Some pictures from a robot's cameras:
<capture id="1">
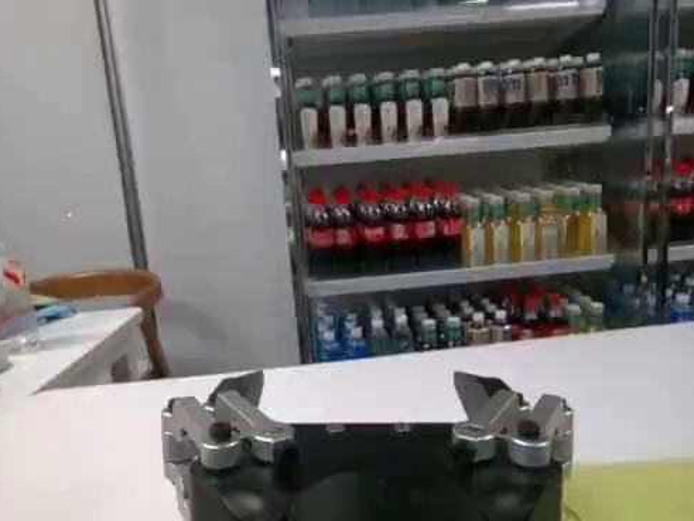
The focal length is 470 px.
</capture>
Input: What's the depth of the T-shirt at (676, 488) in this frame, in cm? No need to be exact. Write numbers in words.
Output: Thirty-one centimetres
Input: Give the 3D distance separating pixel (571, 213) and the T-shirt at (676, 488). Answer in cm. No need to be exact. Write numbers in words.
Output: One hundred sixteen centimetres
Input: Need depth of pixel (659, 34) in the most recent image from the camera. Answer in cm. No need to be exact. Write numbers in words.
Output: One hundred sixteen centimetres
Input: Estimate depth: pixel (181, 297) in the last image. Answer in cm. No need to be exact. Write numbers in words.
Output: One hundred eighty-six centimetres
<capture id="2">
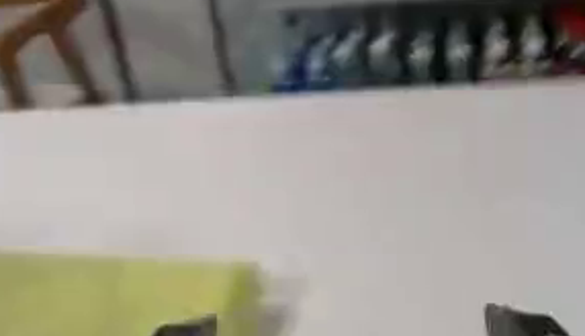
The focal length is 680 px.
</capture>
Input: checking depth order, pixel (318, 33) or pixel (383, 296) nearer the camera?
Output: Pixel (383, 296)
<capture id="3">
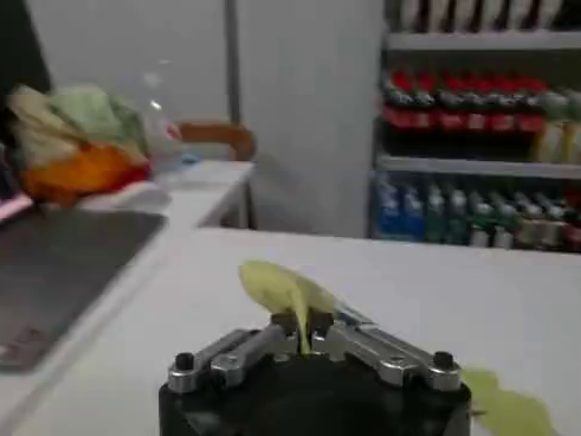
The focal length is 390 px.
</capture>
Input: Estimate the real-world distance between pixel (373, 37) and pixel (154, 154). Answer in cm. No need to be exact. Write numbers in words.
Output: One hundred twenty-one centimetres
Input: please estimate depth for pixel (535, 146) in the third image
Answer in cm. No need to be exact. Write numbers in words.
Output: One hundred twenty centimetres
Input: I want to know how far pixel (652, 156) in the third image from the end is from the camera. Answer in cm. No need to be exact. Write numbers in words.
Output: One hundred twenty-two centimetres
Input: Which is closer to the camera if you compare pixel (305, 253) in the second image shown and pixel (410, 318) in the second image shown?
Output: Pixel (410, 318) in the second image shown
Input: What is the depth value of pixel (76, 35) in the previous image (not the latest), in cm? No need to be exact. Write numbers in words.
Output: Two hundred eighteen centimetres
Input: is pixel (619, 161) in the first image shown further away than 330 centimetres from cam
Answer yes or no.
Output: No
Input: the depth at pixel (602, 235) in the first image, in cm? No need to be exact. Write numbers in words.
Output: One hundred thirty-five centimetres
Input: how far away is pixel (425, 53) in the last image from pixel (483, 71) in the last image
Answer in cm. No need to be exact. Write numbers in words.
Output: Twenty-one centimetres
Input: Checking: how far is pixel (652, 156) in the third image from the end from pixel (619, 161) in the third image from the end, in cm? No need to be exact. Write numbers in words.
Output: Ten centimetres
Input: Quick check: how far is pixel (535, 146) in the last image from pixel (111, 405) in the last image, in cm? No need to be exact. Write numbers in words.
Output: One hundred thirty-one centimetres
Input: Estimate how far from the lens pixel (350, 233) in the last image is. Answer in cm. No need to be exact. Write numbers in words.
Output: Two hundred two centimetres
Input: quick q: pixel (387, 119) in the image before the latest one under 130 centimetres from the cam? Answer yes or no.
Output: Yes
